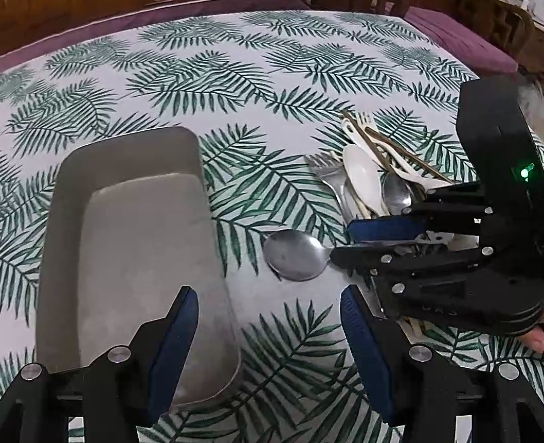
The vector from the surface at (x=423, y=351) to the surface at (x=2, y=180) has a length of 43.2 cm.
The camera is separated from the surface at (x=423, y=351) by 7.7 cm.
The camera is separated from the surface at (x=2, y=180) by 27.9 cm.
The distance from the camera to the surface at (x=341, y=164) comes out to 30.4 cm.
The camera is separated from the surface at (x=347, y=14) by 61.1 cm.
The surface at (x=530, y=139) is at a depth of 8.4 cm.
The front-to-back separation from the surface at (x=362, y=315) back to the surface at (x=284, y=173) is 19.5 cm.
